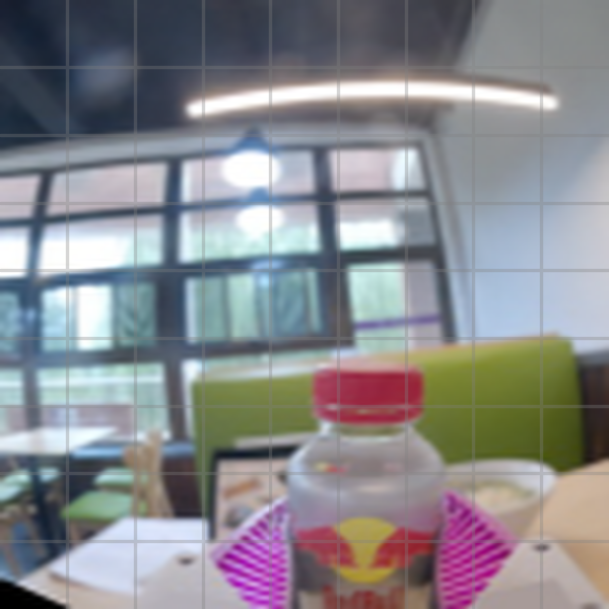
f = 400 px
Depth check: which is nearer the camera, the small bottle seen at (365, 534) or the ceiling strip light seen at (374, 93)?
Closer: the small bottle

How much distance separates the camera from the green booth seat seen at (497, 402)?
Maybe 1.16 metres.

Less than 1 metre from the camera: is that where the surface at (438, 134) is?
No.

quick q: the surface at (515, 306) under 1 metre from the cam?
No.

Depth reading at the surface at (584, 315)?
I'd estimate 1.45 metres.

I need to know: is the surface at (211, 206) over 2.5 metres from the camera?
Yes.

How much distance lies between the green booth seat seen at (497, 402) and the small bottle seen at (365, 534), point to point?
That's roughly 1.26 metres.

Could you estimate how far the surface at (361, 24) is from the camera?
Approximately 2.30 metres.

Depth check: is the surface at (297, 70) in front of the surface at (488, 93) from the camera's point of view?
No.

